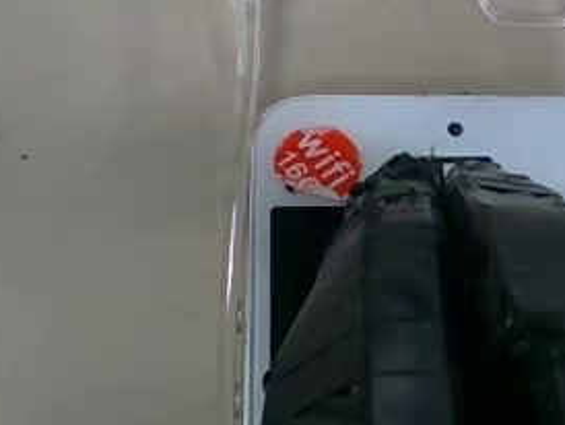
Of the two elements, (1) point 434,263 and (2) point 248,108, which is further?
(2) point 248,108

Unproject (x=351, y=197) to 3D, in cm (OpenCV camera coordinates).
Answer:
(0.9, -0.2, 10.2)

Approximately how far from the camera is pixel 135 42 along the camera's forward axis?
4.65 inches

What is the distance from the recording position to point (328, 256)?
0.289ft

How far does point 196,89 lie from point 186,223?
1.9 centimetres

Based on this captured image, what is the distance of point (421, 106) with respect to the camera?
4.15 inches

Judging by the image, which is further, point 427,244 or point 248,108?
point 248,108

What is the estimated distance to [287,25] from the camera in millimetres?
118

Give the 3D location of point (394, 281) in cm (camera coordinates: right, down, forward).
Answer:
(0.9, 0.6, 6.7)

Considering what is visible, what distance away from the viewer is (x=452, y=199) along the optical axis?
3.45 inches

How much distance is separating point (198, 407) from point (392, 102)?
0.152ft

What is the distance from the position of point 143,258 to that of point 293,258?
0.022m

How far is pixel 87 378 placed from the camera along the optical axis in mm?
108

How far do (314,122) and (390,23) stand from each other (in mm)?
25

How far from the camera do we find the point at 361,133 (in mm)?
104

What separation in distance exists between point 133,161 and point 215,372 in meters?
0.031

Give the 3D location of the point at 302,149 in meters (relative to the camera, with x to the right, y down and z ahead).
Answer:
(0.003, -0.008, 0.103)

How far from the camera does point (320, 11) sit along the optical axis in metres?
0.119

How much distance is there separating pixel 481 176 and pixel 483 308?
3.2cm

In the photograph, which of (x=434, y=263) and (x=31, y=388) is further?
(x=31, y=388)

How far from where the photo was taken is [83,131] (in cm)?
11.5
